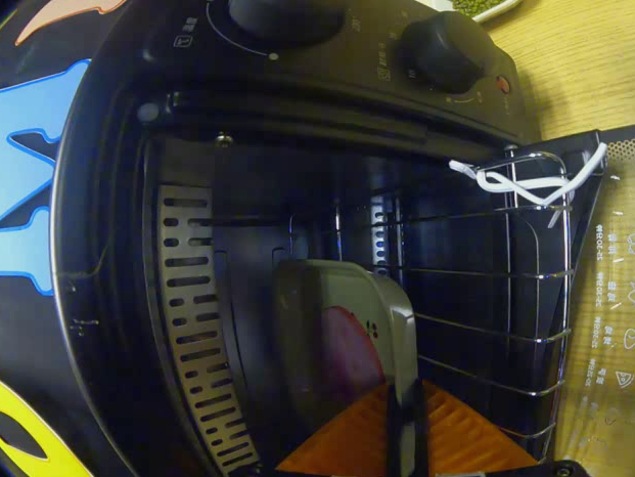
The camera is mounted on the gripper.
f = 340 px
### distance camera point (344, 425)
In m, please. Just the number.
0.106

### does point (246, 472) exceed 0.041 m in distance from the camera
yes

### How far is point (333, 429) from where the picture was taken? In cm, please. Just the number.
10.3

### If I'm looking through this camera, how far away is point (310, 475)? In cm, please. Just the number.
6.6

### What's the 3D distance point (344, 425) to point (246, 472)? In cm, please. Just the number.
5.0

